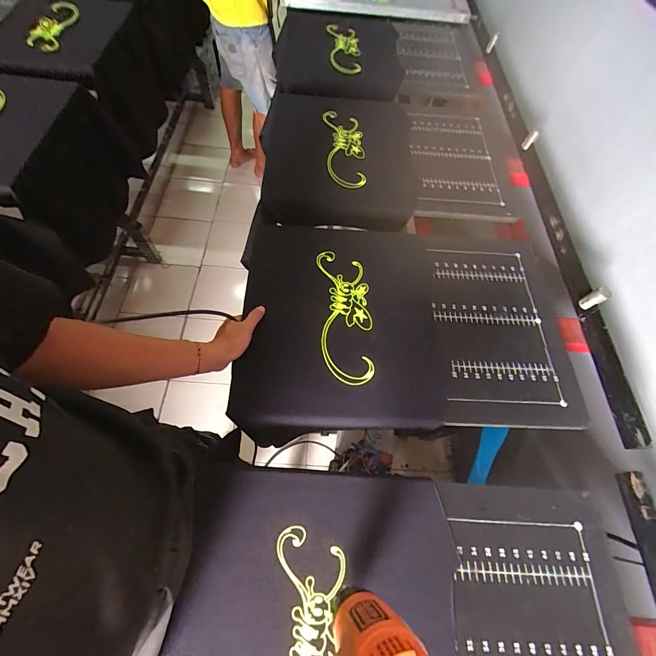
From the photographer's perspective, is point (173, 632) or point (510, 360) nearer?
point (173, 632)

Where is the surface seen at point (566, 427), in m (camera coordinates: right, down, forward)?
(0.400, 0.167, 0.551)

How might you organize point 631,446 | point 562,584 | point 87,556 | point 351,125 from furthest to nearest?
point 351,125 > point 631,446 > point 562,584 > point 87,556

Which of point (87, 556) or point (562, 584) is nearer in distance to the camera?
point (87, 556)

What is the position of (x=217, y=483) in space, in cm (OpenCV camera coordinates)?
(-15.5, 21.7, 45.8)

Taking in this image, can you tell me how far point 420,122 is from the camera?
2.944 ft

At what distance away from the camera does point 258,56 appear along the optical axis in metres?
1.50

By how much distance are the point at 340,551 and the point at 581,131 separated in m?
1.05

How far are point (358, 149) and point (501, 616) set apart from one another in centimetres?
93.6

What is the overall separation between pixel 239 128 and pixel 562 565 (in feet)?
9.11

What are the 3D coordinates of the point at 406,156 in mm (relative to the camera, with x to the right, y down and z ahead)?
(200, -439, 838)

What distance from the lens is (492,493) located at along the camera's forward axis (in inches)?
19.17

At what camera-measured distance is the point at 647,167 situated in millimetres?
616

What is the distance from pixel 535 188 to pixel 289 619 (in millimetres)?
1010

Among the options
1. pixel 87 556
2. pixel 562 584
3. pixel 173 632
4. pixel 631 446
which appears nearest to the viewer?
pixel 87 556

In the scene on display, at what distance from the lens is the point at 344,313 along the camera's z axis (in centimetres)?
61.8

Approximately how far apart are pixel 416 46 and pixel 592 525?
1.31m

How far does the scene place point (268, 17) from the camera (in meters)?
1.37

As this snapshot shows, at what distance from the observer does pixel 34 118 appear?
1.07 meters

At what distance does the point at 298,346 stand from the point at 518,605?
47.7cm

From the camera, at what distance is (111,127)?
3.710ft

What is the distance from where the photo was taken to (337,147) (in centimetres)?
82.9
